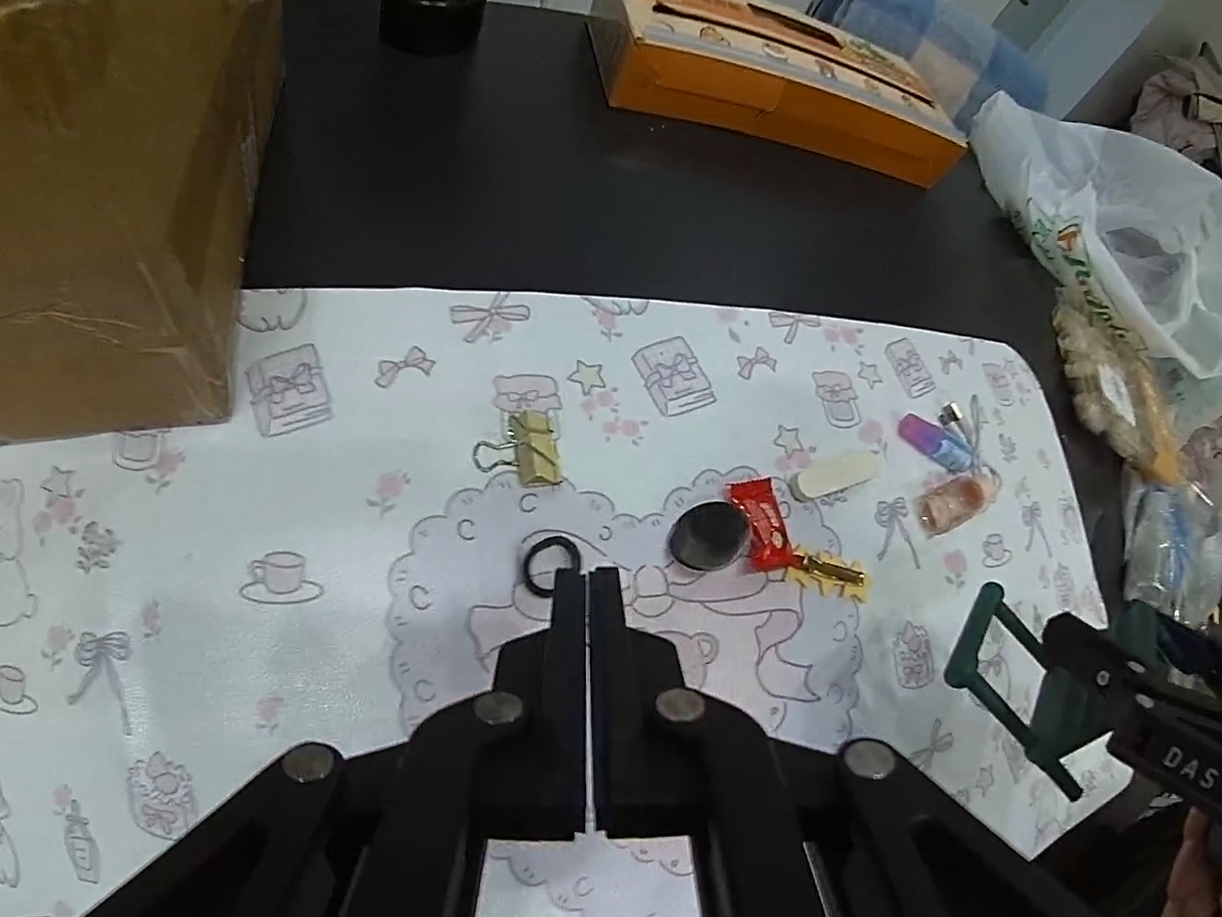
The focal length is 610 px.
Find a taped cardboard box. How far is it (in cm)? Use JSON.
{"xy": [687, 51], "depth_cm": 35.9}
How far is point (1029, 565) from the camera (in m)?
0.34
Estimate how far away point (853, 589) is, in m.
0.29
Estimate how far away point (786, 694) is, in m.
0.26
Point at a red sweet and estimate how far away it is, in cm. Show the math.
Location: (770, 539)
Opposite edges: (747, 481), (776, 569)
Apparent size = sqrt((776 - 747)^2 + (569 - 481)^2) = 93 px
Physical size ≈ 4.6 cm
Depth = focal length * physical size / apparent size = 610 * 4.6 / 93 = 30.2 cm
